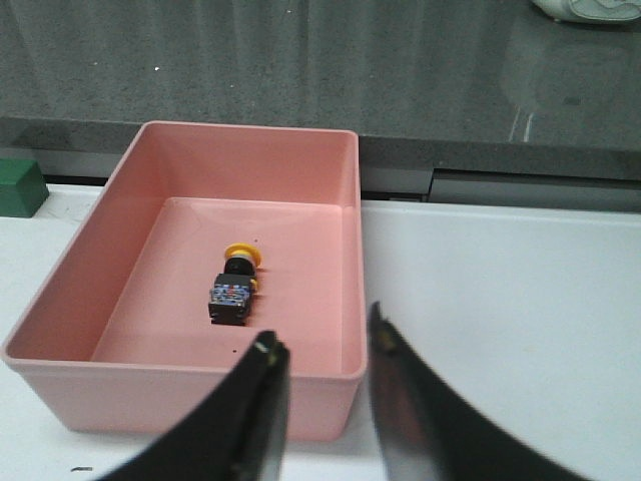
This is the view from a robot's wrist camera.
1. Given the gripper's current pointing direction, how far ahead of the fingertips is the pink bin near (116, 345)?
28.2 cm ahead.
2. The pink bin right of the gripper? (yes/no)
no
